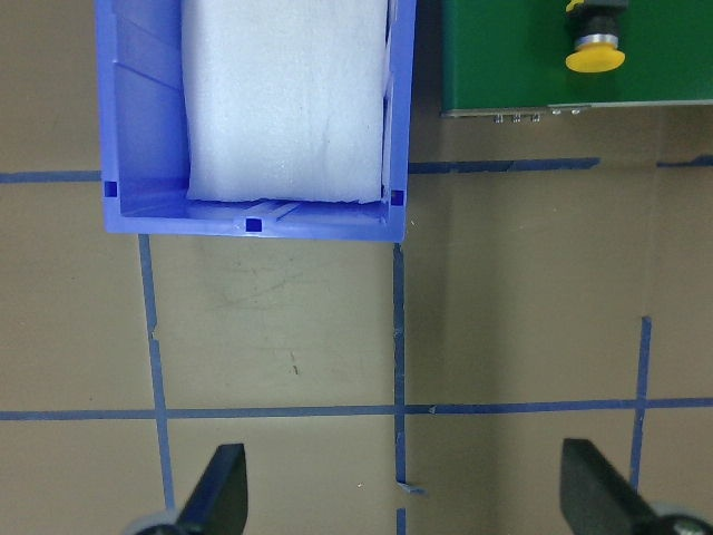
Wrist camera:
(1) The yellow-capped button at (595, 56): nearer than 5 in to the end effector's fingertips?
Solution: No
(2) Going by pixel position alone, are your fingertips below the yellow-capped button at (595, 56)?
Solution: Yes
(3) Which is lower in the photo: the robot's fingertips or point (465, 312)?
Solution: The robot's fingertips
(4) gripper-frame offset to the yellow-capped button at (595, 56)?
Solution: 6.1 in right, then 7.3 in up, then 9.1 in forward
